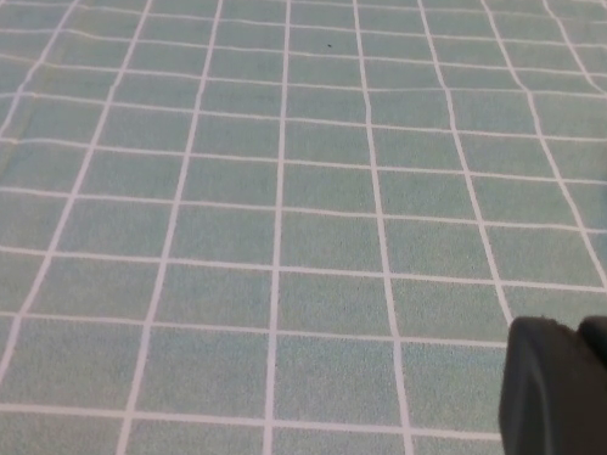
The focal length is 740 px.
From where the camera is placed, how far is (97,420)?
249mm

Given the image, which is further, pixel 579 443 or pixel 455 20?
pixel 455 20

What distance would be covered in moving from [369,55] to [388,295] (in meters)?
0.21

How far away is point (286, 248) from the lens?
1.060ft

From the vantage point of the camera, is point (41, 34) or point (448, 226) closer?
point (448, 226)

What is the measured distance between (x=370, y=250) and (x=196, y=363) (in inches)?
3.86

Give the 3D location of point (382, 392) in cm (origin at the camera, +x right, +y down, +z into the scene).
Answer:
(2.9, 6.0, 26.8)

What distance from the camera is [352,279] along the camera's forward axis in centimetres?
31.3

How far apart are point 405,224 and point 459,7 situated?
257 millimetres

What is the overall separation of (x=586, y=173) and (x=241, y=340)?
21.4 centimetres

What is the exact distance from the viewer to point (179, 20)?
487 millimetres

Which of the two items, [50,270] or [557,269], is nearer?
[50,270]

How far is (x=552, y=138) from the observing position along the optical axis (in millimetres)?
413

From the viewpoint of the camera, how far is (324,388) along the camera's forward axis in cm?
26.8

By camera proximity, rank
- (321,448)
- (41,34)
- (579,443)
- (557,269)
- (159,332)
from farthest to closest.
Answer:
1. (41,34)
2. (557,269)
3. (159,332)
4. (321,448)
5. (579,443)

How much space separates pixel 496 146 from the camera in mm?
402

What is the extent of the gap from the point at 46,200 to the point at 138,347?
0.10 m

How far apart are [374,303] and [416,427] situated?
0.195ft

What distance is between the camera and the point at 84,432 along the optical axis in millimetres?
245

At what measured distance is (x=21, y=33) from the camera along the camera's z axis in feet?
1.49

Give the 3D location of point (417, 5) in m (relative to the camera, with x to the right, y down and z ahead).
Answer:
(0.082, -0.160, 0.535)

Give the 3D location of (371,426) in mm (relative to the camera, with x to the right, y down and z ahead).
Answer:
(24, 69, 257)

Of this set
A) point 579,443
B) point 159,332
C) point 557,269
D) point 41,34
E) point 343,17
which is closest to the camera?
point 579,443
